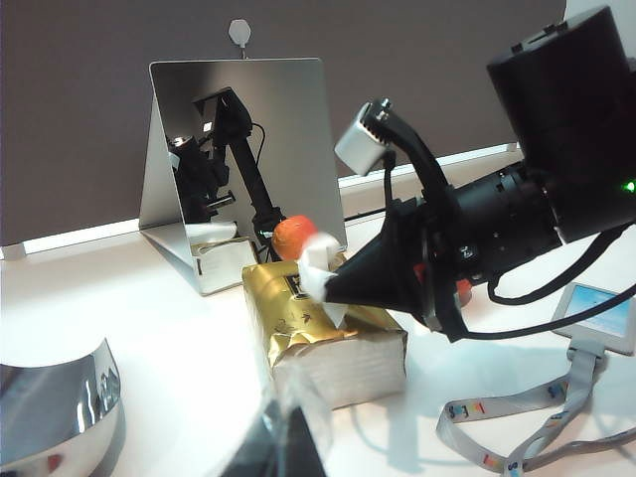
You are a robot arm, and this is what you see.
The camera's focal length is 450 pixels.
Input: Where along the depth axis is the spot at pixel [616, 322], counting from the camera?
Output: 421 mm
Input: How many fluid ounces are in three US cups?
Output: Three US cups equal 24 US fluid ounces.
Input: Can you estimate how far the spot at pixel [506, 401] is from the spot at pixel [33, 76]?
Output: 562 mm
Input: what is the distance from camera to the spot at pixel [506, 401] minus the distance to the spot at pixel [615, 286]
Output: -160 mm
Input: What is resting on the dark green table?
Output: The table is white, not dark green.
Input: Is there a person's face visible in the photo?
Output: No, there isn't.
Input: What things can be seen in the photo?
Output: A black robot arm, a gold and white package, a round orange object, a reflective panel, a shiny silver bowl-like object, and a lanyard with a badge are in view.
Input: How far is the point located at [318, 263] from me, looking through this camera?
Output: 304 mm
